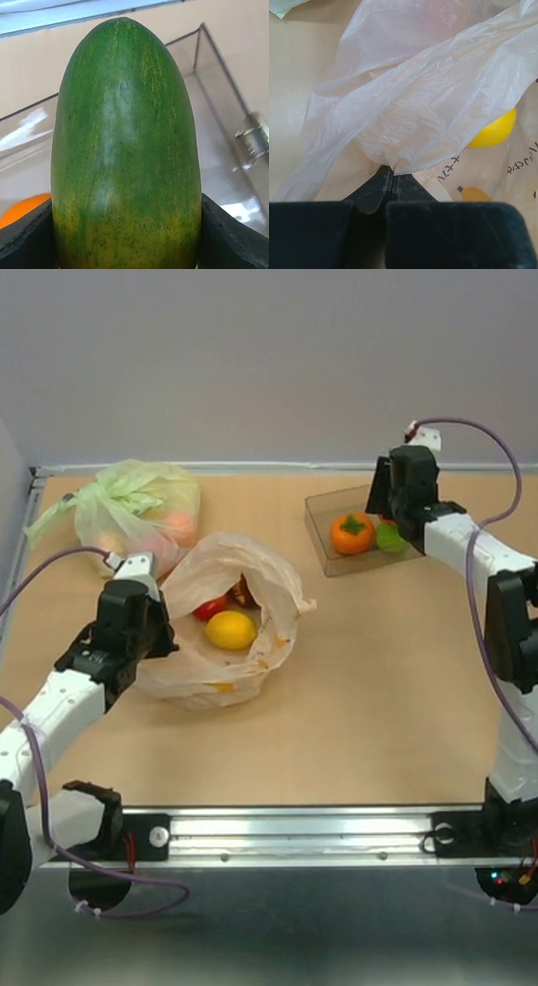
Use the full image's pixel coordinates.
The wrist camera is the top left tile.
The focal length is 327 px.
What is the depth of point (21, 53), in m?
0.287
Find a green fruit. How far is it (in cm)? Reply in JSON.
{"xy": [127, 166], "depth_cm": 9.8}
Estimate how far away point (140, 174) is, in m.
0.098
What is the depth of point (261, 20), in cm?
27.1
